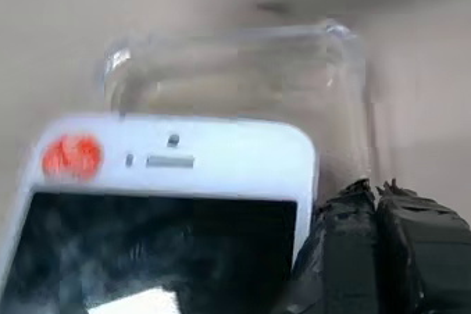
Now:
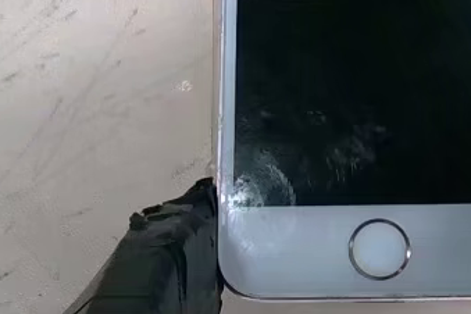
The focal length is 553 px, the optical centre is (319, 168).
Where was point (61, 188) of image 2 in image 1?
out of view
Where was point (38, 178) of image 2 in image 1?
out of view
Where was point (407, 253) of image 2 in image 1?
out of view
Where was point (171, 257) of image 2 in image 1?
on the gripper
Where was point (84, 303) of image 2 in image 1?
on the gripper
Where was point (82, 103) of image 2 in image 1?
out of view
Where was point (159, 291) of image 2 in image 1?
on the gripper
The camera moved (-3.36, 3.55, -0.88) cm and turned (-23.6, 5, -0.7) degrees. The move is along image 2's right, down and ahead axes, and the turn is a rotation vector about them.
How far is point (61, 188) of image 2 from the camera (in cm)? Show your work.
Same point in image 1: out of view, so can't triangulate
Depth by eye ≈ 11.1 cm
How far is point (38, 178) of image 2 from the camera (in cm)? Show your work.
Same point in image 1: out of view, so can't triangulate
Depth by eye ≈ 11.1 cm
